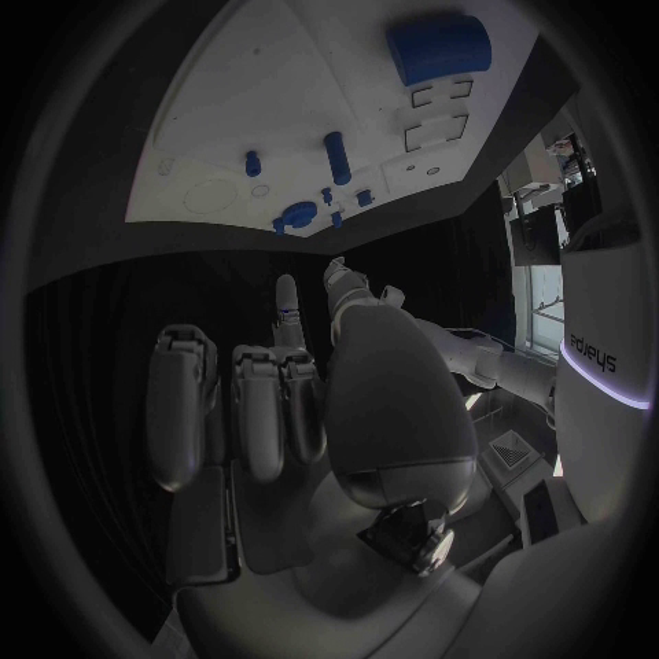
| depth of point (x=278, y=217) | 293 mm |
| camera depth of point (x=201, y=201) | 167 mm |
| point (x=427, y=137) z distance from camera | 135 mm |
